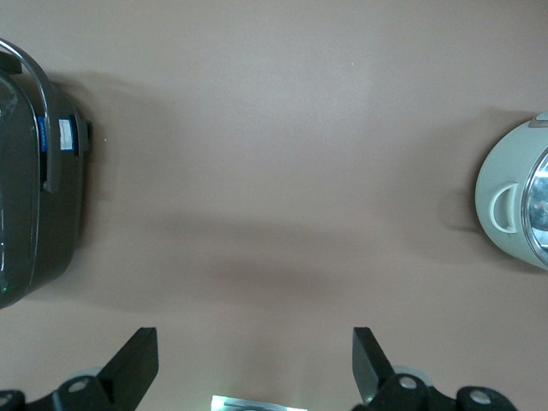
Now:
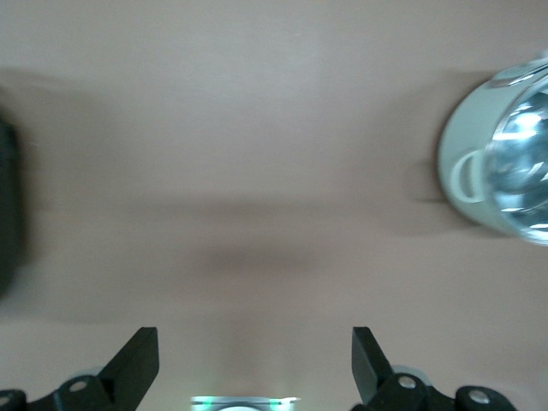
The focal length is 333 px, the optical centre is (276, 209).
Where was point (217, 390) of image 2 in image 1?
[235, 392]
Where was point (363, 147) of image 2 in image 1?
[403, 172]
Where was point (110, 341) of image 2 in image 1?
hidden
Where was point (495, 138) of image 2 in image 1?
[535, 174]
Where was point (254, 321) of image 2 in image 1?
[281, 327]
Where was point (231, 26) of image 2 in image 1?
[293, 52]
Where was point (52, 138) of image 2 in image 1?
[121, 136]
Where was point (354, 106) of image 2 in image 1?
[398, 133]
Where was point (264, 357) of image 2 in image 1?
[286, 364]
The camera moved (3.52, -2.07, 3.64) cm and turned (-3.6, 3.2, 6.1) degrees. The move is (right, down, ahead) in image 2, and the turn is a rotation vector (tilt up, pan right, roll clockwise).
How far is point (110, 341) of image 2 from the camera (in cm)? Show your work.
Same point in image 1: hidden, so can't triangulate
Estimated depth ≈ 60.3 cm
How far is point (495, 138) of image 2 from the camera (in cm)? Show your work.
Same point in image 1: (535, 174)
Lens distortion: small
Without the rotation = (535, 174) rotated by (3.6, -3.2, -6.1) degrees = (503, 129)
Disparity in y = 129 - 138 = -9 px, too small to triangulate
Estimated depth ≈ 41.5 cm
